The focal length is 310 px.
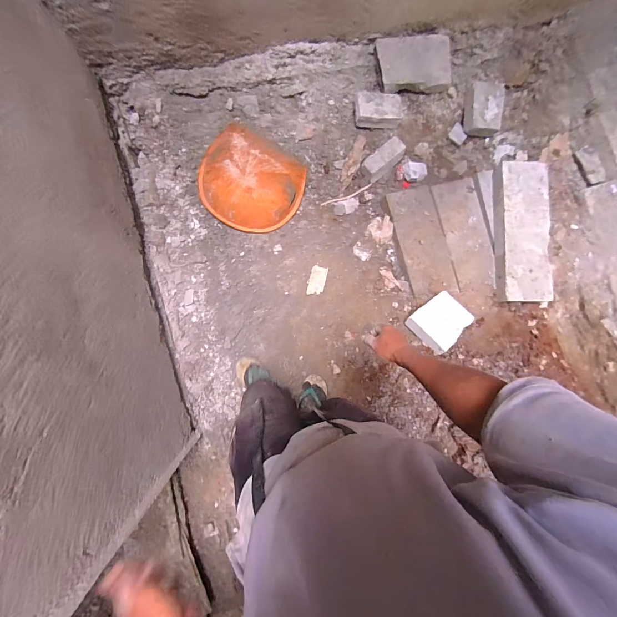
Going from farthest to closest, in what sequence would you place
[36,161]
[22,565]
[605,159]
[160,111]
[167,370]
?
[605,159] → [160,111] → [167,370] → [36,161] → [22,565]

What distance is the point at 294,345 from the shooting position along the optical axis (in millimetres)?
1274

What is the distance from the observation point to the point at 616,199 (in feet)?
4.51

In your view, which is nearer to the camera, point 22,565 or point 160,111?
point 22,565

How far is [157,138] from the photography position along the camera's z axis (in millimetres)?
1267

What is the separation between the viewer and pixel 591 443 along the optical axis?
0.790 ft

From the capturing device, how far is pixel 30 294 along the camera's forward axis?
22.63 inches

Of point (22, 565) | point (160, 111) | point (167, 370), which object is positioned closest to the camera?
point (22, 565)

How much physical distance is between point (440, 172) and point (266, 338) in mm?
1080

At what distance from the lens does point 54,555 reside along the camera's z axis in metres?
0.47

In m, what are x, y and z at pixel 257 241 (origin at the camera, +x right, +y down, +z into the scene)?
(-0.206, -0.269, 1.265)

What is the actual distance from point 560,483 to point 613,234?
66.75 inches

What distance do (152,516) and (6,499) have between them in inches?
32.12

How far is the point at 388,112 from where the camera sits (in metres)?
1.28

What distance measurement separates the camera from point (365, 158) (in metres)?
1.33

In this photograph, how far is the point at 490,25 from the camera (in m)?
1.28

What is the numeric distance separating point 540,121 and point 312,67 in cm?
103.3

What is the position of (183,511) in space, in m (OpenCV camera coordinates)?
(-0.464, 0.755, 1.167)

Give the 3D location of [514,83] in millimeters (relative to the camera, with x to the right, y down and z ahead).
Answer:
(893, -977, 1367)

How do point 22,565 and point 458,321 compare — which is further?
point 458,321

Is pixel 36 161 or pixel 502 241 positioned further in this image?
pixel 502 241

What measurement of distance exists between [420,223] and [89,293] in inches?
45.10

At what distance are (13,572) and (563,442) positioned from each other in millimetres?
657
